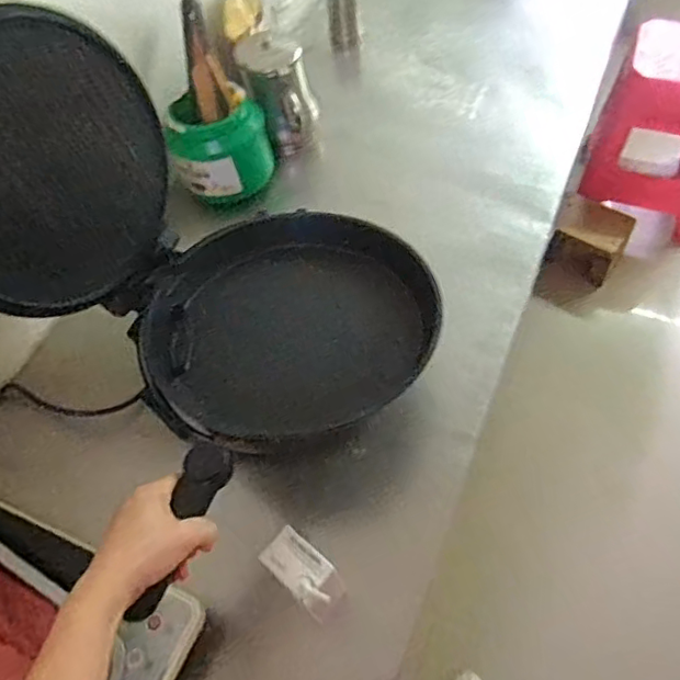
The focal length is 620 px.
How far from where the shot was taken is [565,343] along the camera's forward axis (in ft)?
5.95

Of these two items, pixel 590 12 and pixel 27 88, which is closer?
pixel 27 88

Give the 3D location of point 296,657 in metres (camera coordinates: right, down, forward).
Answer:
(-0.045, 0.345, 0.707)

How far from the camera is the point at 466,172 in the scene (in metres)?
0.99

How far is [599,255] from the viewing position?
1.75 meters

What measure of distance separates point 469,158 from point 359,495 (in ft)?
1.90

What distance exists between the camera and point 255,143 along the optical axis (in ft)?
3.08

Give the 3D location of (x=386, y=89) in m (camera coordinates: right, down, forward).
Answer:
(0.089, -0.476, 1.146)

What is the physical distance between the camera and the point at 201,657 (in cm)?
65.0

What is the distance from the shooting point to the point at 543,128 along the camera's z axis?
1014 millimetres

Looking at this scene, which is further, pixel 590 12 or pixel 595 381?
pixel 595 381

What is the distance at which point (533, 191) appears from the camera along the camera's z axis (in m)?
0.95

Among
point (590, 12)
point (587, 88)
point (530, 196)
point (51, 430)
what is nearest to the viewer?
point (51, 430)

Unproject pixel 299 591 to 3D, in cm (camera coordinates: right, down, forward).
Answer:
(-3.4, 22.6, 58.1)

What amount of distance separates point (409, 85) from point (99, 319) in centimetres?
68.6

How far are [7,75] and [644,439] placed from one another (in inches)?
71.11

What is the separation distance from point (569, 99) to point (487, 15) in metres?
0.29

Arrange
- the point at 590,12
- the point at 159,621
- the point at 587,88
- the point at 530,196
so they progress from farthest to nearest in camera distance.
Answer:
the point at 590,12 → the point at 587,88 → the point at 530,196 → the point at 159,621

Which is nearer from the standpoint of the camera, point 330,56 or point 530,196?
point 530,196

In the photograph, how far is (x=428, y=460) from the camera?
29.65 inches

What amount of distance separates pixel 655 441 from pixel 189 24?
1.66 meters

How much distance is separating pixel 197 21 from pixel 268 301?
45.4 centimetres

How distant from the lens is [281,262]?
75.3 cm
